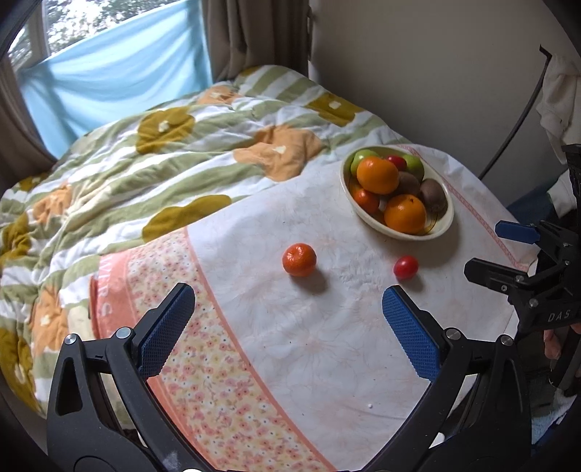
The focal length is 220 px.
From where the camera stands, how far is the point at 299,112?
75.2 cm

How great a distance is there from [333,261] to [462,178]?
0.348 meters

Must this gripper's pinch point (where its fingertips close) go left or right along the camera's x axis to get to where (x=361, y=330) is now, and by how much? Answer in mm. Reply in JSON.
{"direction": "right", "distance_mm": 81}

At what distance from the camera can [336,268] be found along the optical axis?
265 millimetres

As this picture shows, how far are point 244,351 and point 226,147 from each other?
626 mm

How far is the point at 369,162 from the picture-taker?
26.5cm

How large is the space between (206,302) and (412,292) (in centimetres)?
25.3

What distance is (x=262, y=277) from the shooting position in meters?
0.257

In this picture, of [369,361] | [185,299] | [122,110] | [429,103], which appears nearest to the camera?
[185,299]

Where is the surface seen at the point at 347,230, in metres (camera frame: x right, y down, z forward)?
(0.079, 0.012, 0.298)

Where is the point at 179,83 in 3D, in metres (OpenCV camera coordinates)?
(-0.655, -0.822, 1.024)

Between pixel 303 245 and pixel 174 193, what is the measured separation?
1.545ft

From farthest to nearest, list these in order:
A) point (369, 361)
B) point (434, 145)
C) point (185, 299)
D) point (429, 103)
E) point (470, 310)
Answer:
1. point (434, 145)
2. point (429, 103)
3. point (470, 310)
4. point (369, 361)
5. point (185, 299)

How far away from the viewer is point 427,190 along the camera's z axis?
0.983ft

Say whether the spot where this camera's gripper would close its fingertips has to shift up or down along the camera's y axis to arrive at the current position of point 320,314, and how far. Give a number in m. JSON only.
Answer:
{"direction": "down", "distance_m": 0.068}

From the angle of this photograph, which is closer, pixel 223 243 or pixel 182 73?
pixel 223 243

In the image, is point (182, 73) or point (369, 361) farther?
point (182, 73)

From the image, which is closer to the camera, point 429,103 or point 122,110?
point 429,103

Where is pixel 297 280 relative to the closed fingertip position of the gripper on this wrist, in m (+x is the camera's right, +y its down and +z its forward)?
(0.009, 0.034, 0.126)

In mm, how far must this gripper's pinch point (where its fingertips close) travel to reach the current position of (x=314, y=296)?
129

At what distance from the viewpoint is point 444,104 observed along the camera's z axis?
645mm

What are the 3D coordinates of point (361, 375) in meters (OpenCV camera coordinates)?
(0.077, 0.165, 0.189)

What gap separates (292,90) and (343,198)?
80.3cm

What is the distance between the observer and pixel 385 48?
2.360 feet

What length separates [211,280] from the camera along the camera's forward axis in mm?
251

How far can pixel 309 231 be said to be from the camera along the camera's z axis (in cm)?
29.6

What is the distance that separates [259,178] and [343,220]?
1.163 ft
